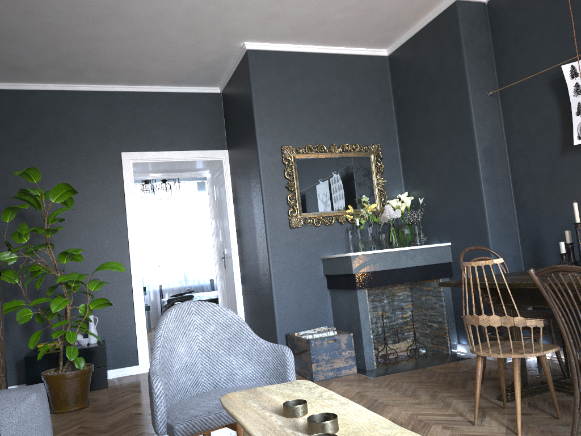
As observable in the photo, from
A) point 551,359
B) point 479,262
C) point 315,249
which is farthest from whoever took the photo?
point 315,249

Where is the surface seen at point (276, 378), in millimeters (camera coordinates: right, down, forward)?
(-62, 687, 2260)

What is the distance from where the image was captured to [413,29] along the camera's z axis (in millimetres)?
4693

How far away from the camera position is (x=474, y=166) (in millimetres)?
4106

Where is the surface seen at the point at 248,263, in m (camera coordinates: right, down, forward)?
(-0.43, 0.39, 5.17)

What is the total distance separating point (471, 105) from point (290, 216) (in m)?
1.80

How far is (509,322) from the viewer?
248cm

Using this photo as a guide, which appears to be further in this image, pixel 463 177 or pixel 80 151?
pixel 80 151

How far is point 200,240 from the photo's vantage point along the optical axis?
9.99m

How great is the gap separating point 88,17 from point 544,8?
3.45 meters

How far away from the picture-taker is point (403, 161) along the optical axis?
5.05m

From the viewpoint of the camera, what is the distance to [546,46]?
373cm

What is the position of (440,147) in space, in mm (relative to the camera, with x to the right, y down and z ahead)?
(1337, -699, 4500)

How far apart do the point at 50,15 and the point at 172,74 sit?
1501mm

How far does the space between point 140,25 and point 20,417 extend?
11.0ft

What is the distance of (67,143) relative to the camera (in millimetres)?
5113

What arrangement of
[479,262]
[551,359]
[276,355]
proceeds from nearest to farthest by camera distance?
[276,355] < [479,262] < [551,359]

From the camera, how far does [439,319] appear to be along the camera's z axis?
4514 millimetres

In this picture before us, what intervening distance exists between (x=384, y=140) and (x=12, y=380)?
4.25 metres

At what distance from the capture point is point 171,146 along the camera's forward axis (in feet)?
17.9

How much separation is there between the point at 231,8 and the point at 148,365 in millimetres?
3494

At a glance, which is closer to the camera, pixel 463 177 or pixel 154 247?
pixel 463 177

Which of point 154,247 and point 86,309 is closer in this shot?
point 86,309
